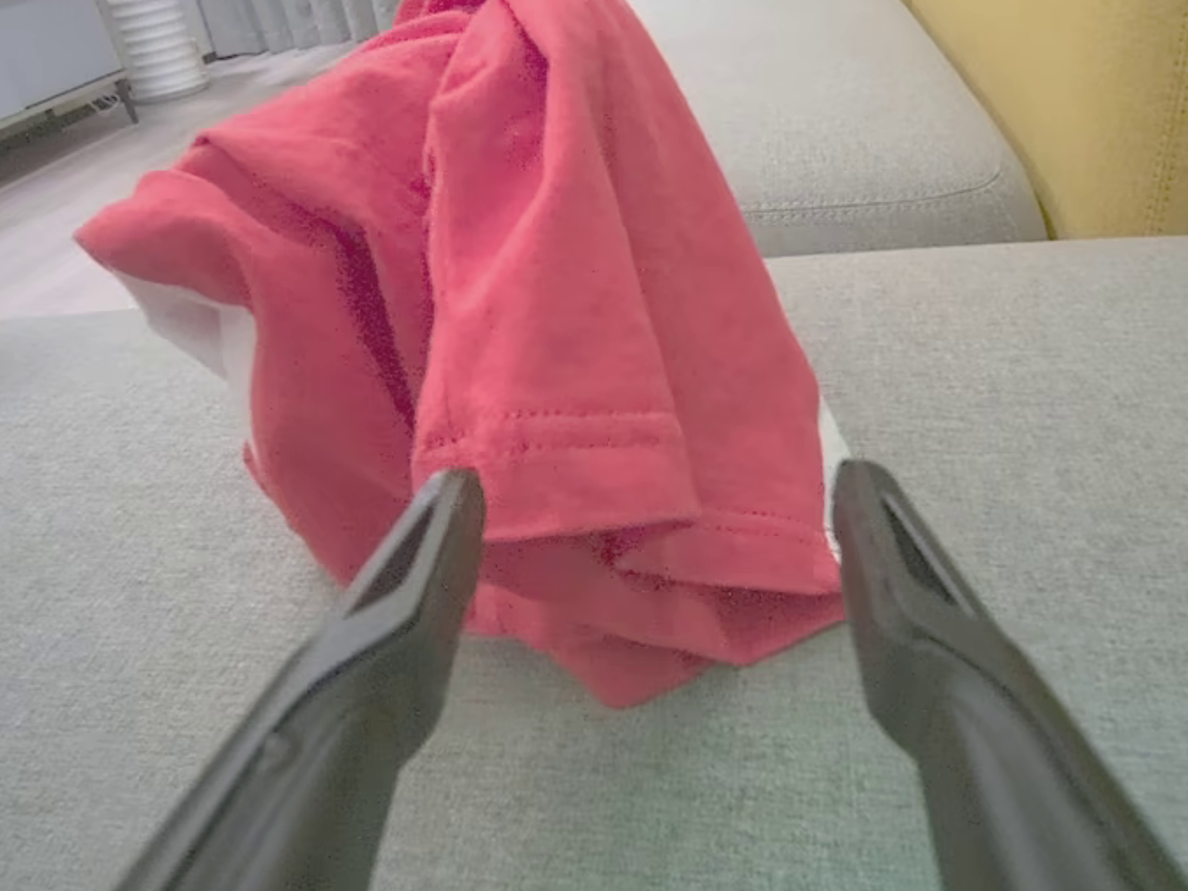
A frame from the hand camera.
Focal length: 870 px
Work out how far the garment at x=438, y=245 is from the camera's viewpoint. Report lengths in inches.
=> I'd estimate 6.0 inches.
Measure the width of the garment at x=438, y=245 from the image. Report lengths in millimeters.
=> About 116 millimeters.
